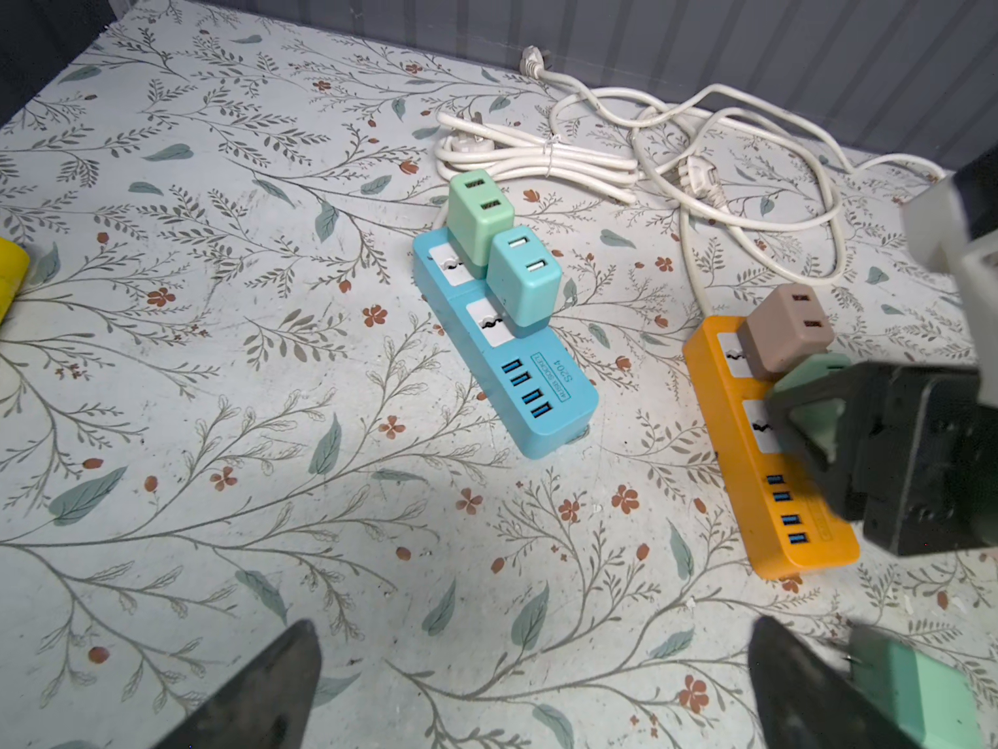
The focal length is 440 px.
(1) If you're looking at the green plug seen at (478,214) in the image and want to look at the orange power strip seen at (796,538) next, which way do you shift your gaze, left or right?
A) right
B) left
Solution: A) right
(2) Pulling a blind down over this picture from the top, which disappears first: the orange power strip seen at (796,538) or the green plug seen at (478,214)?
A) the green plug
B) the orange power strip
Solution: A) the green plug
(3) If the image were wrongly displayed as its mirror image, which way would one look from the orange power strip seen at (796,538) to find the green plug seen at (478,214), left or right?
A) left
B) right
Solution: B) right
